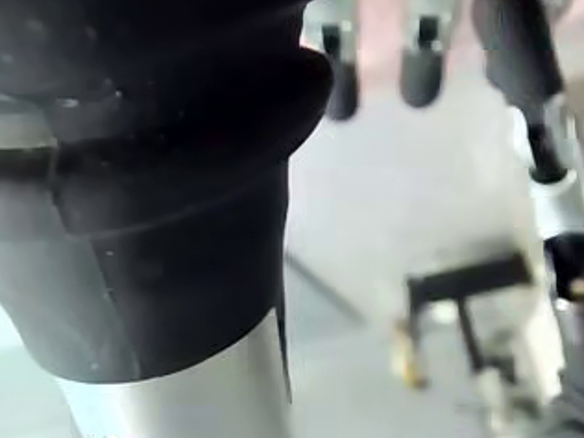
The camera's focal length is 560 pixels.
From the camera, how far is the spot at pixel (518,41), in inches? approximately 4.3 inches
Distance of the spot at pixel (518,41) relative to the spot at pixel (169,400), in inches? approximately 3.7 inches
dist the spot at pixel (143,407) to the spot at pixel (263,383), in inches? approximately 0.8 inches
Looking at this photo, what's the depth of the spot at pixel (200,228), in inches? approximately 2.7 inches
